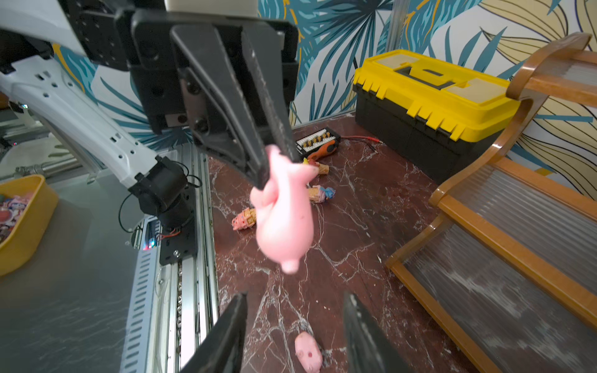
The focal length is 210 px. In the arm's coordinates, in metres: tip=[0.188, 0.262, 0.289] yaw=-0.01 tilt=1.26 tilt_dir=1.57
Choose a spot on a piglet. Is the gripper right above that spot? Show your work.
Piglet: at (284, 213)
Where the gripper would land: below the picture
Error right in the picture ≈ -0.002 m
Error up in the picture ≈ 0.016 m
Picture right, in the arm's axes = (cos(yaw), sin(yaw)) = (cos(-0.01), sin(-0.01)) = (1.000, -0.010)
Picture up, in the arm's axes = (-sin(yaw), cos(yaw)) = (0.010, 1.000)
Move = error right * picture right + error up * picture up = -0.002 * (1.000, -0.010) + 0.016 * (0.010, 1.000) = (-0.002, 0.016) m
New position = tip + move = (0.188, 0.262) + (-0.002, 0.016) = (0.186, 0.278) m
Distance to move = sqrt((-0.002)^2 + 0.016^2) = 0.016 m
Lined up (within 0.02 m)? 0.016 < 0.02, so yes
